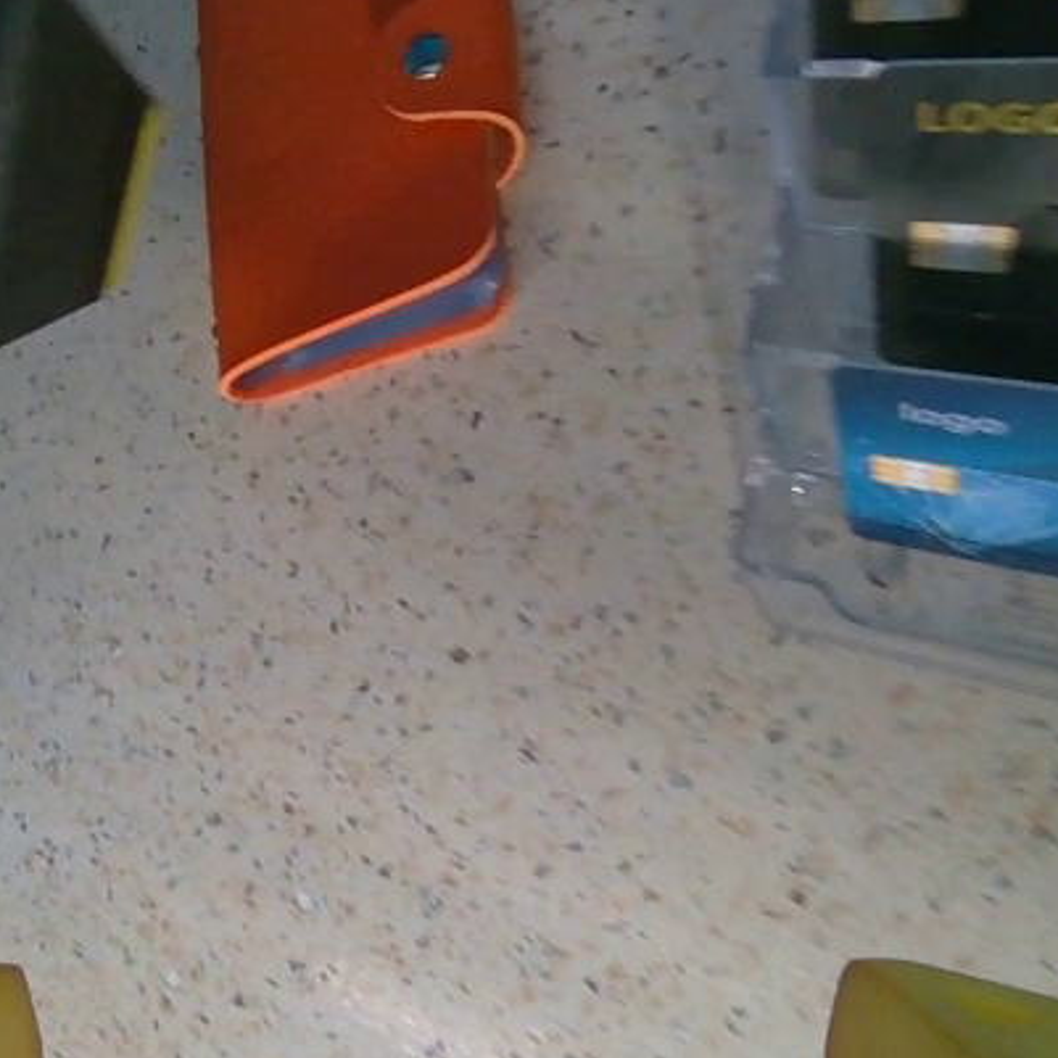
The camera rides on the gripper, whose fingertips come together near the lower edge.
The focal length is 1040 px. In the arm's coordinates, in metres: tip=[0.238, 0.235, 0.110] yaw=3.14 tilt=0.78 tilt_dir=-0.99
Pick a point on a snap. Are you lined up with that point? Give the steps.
Snap: pixel (423, 54)
Going straight down, the gripper lands at: (705, 913)
Gap right in the image ~ -0.039 m
Gap up in the image ~ 0.168 m
Image right, in the arm's axes = (cos(yaw), sin(yaw)) = (cos(3.14), sin(3.14)) = (-1.000, 0.002)
Image up, in the arm's axes = (-sin(yaw), cos(yaw)) = (-0.002, -1.000)
Move = gap right * image right + gap up * image up = -0.039 * (-1.000, 0.002) + 0.168 * (-0.002, -1.000) = (0.039, -0.168) m
New position = tip + move = (0.238, 0.235) + (0.039, -0.168) = (0.277, 0.067) m
Distance to move = sqrt(0.039**2 + (-0.168)**2) = 0.172 m
Lined up (within 0.02 m)? 0.172 >= 0.02, so no
